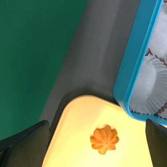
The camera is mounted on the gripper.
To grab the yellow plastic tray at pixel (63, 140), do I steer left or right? left
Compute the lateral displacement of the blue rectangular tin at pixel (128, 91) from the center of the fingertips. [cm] right: 3
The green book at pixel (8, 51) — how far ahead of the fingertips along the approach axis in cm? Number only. 8
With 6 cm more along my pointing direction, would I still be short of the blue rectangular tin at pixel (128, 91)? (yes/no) No
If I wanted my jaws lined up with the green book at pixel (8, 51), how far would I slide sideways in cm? left: 10
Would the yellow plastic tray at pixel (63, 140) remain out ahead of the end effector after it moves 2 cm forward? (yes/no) Yes
